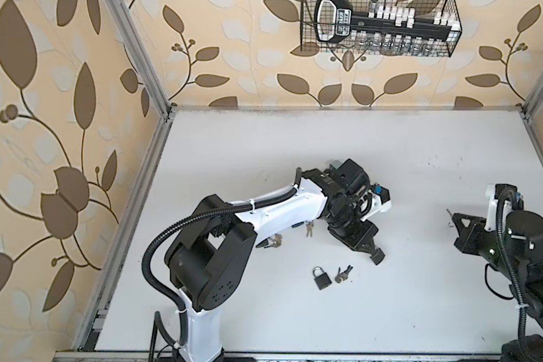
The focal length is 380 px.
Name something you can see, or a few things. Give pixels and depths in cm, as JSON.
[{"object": "black socket tool set", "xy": [335, 18], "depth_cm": 85.8}]
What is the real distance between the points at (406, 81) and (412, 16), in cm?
36.6
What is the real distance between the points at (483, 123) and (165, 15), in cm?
100.3
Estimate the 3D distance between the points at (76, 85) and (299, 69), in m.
0.57
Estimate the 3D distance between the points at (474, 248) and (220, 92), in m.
0.87
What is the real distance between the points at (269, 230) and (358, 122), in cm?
74.4
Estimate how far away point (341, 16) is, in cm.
85.2
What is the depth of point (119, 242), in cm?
99.8
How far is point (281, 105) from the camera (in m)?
1.27
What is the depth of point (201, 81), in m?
1.20
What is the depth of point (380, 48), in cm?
90.5
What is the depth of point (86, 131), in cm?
88.7
